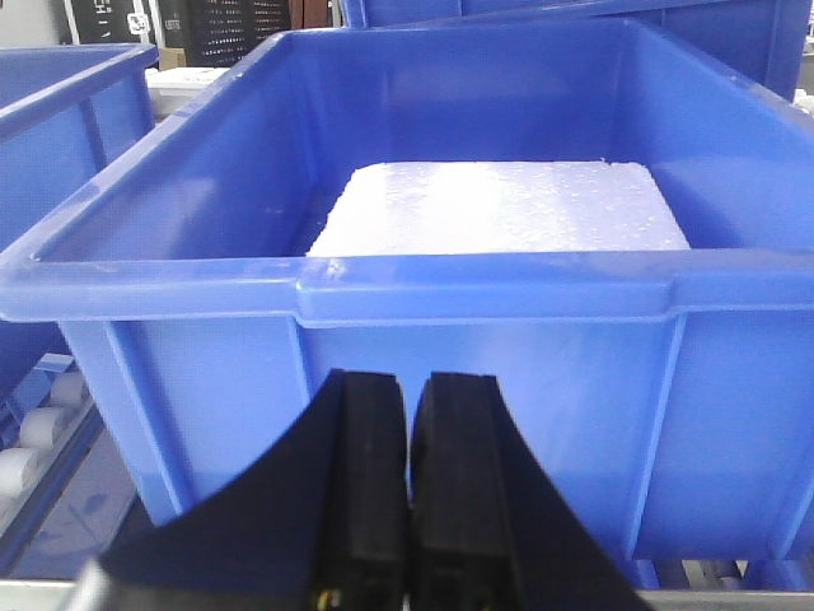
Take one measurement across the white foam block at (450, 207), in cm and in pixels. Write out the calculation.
Real size: about 23.7 cm
Edge pixels: (332, 210), (666, 203)
Size in pixels = sqrt((666 - 332)^2 + (210 - 203)^2) = 334 px
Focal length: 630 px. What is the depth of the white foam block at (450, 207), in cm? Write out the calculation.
Depth = focal length * real size / size in pixels = 630 * 23.7 / 334 = 44.7 cm
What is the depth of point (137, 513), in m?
0.346
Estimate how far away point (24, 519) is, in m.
0.345
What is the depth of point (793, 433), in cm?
25.2
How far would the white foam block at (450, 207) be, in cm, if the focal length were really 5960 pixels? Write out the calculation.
Depth = focal length * real size / size in pixels = 5960 * 23.7 / 334 = 422.9 cm
